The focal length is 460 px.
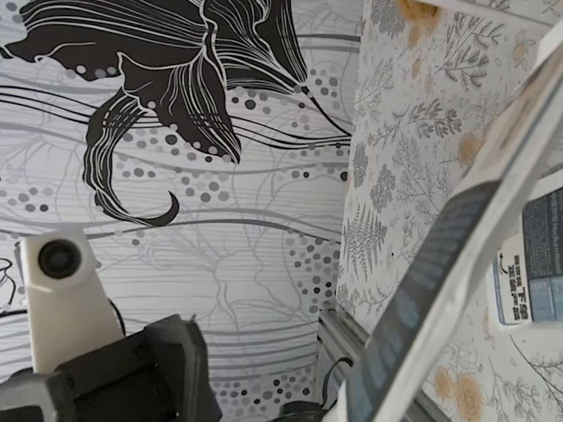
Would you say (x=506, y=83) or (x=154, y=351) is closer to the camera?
(x=154, y=351)

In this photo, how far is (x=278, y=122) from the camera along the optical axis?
745 mm

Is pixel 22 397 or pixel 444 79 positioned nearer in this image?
pixel 22 397

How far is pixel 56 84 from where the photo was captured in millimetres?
679

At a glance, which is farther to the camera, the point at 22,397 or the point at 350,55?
the point at 350,55

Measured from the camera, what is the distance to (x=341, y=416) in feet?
0.328

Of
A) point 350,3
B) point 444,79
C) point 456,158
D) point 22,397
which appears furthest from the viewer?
point 350,3

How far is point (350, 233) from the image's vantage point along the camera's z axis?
0.675 meters

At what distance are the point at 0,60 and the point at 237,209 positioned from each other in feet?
1.176

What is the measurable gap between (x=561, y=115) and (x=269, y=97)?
26.53 inches

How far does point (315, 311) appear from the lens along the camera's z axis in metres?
0.801

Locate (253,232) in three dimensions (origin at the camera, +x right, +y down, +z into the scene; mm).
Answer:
(-38, 33, 762)

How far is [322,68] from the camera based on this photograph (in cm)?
74.7

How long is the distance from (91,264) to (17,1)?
0.517m

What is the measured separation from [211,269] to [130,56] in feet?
1.040

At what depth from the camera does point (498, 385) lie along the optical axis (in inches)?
13.12

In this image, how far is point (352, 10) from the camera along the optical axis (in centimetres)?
74.3

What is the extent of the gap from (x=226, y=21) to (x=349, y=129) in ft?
0.813

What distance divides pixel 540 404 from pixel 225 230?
54.1cm

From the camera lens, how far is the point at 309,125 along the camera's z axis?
29.72 inches

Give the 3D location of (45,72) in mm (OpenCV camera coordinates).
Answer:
(-310, -175, 674)

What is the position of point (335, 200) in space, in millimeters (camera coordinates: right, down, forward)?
(100, -17, 781)

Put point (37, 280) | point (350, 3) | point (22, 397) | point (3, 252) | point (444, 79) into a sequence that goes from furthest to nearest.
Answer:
point (350, 3) → point (3, 252) → point (444, 79) → point (37, 280) → point (22, 397)
